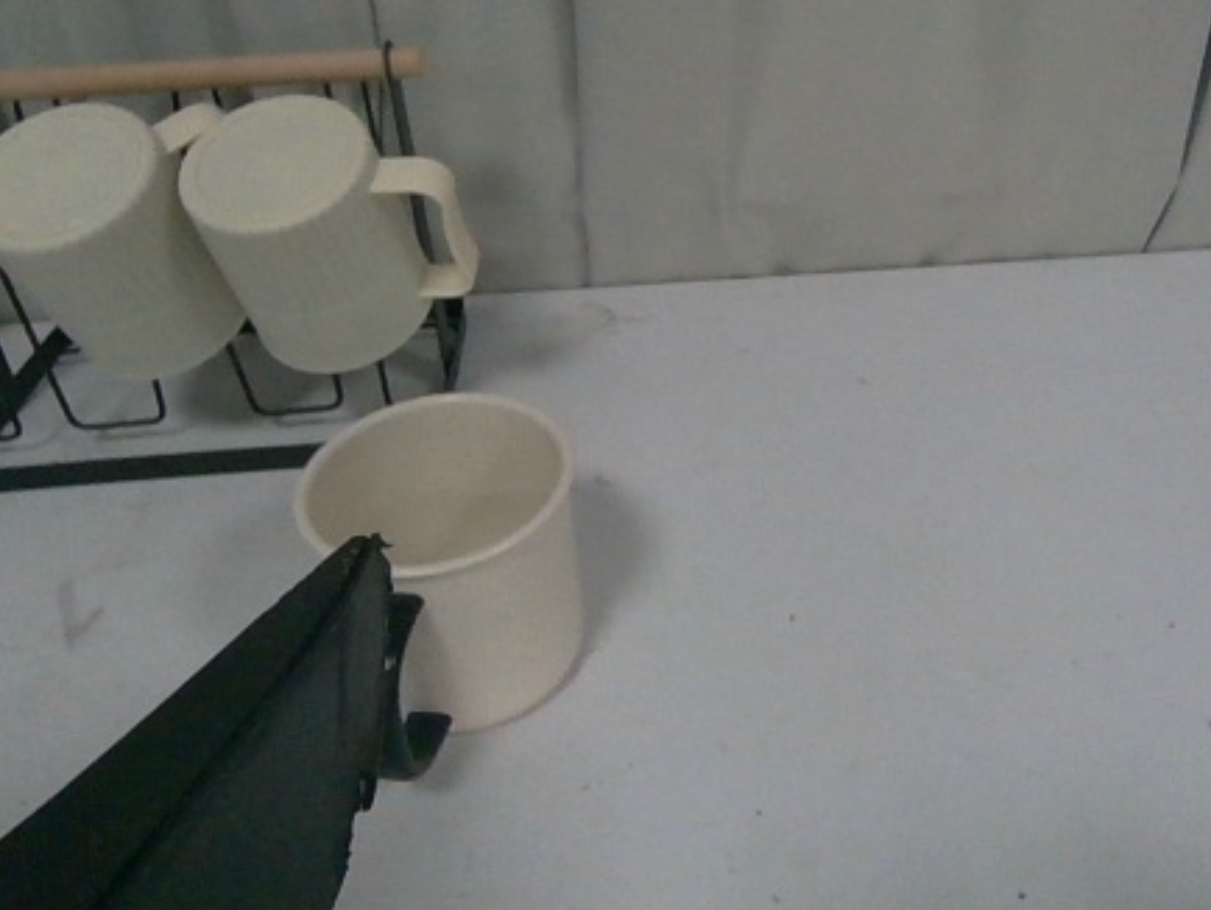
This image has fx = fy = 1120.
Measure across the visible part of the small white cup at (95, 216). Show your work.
True span ≈ 11.4 cm
Edges: (83, 103), (113, 370)
Span in pixels = sqrt((113 - 83)^2 + (370 - 103)^2) = 269 px
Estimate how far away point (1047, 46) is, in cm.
57.2
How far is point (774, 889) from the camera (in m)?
0.339
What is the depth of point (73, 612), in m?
0.442
